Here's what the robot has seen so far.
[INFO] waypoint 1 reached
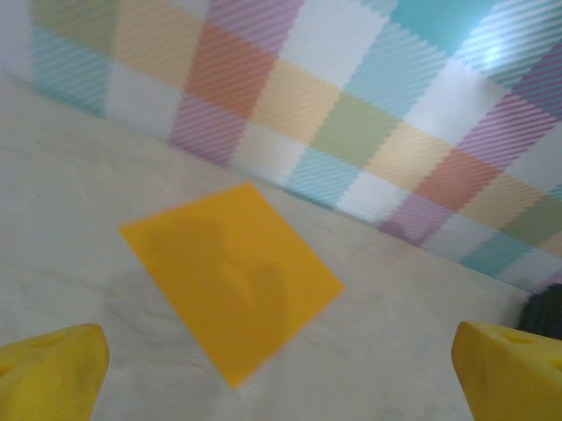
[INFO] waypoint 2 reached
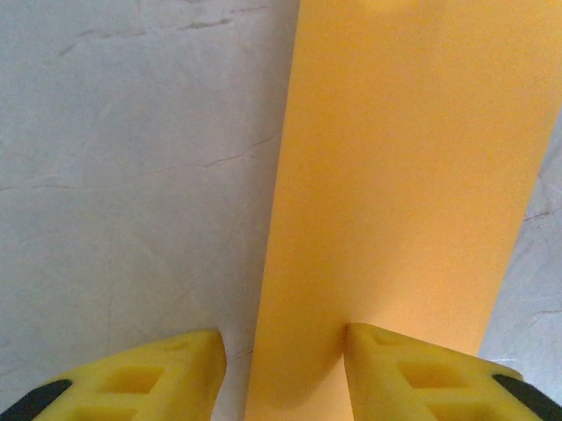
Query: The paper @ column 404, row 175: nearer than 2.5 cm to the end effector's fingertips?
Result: no
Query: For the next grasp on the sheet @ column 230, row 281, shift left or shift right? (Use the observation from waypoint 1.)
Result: left
